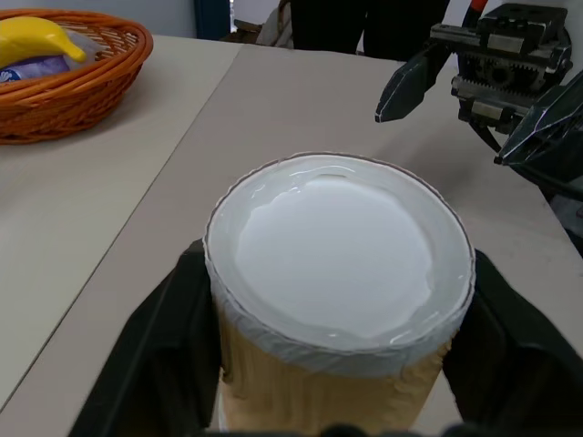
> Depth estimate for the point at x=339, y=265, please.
6.8 cm.
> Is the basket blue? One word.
No
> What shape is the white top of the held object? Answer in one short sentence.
The white top is round.
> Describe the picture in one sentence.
A black gripper holds a tan container with a white top above a pale table, with a basket at the upper left and another robot gripper at the upper right.
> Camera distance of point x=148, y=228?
29.8 cm.
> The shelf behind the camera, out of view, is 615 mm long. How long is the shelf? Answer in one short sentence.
The shelf is 615 mm long.
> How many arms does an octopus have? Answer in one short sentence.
An octopus has eight arms.
